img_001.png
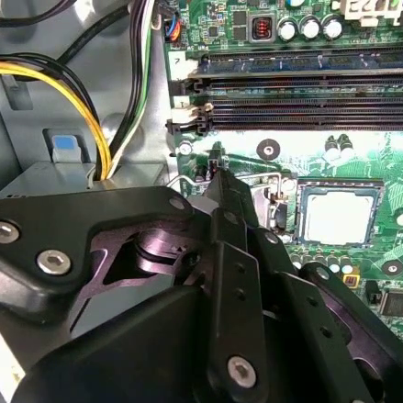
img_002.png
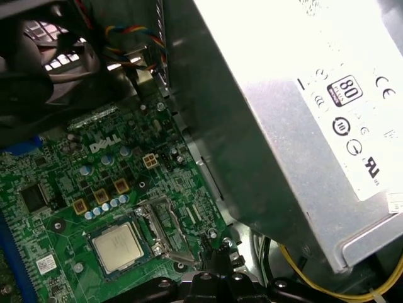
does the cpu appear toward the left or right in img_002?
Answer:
Left.
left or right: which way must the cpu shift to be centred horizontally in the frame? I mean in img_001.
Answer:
Left.
